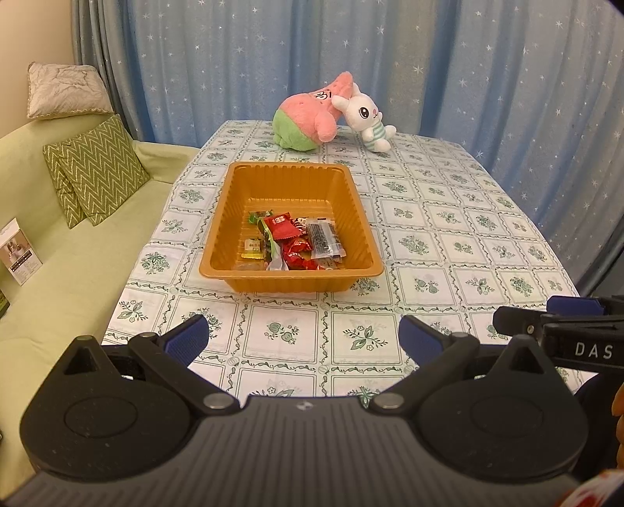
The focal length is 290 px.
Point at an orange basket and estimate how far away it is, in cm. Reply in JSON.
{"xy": [315, 190], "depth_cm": 53.2}
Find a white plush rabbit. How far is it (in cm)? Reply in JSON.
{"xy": [360, 111], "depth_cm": 64.1}
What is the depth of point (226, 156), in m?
0.657
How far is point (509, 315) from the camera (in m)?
0.154
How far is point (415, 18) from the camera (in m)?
0.613
